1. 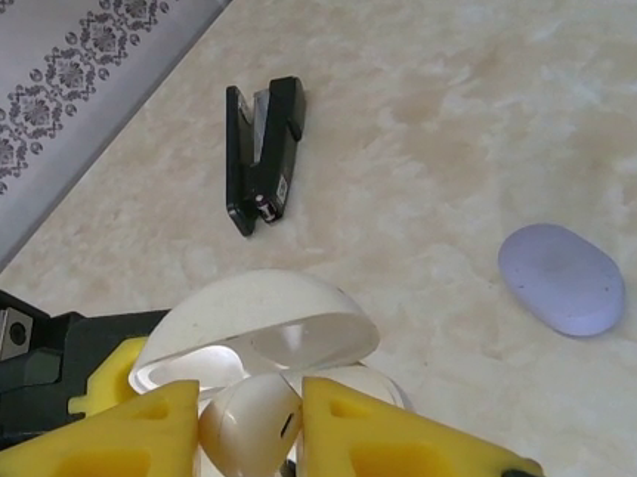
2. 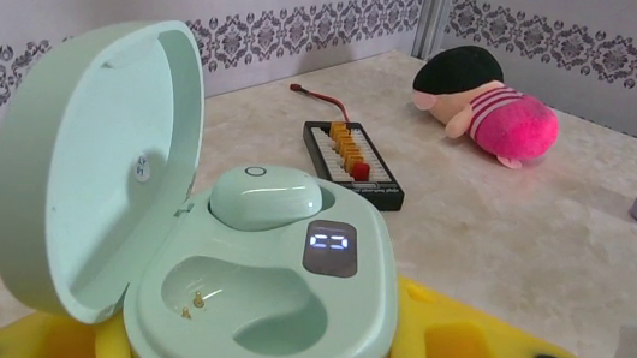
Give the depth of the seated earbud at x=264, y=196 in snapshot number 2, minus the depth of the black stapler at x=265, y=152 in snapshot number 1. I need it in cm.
-36.6 cm
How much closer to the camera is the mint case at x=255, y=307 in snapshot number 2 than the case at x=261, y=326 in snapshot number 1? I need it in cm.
3.3 cm
